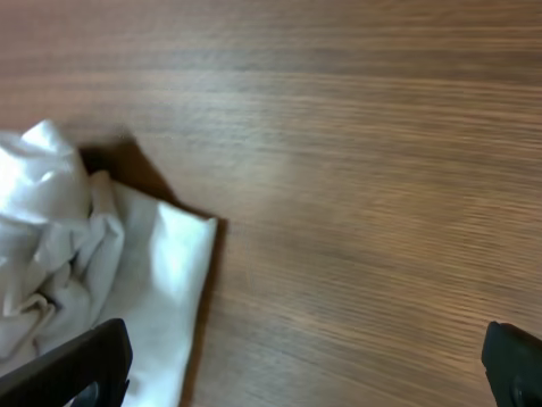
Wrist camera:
How far ahead of the fingertips is the cloth at (49, 219), measured along the gripper's pointing direction? Tell me briefly.
=> About 11.8 cm, forward only.
Which side would I find the cloth at (49, 219) on relative to my fingers, left or right? Tell me briefly.
=> Left, no doubt.
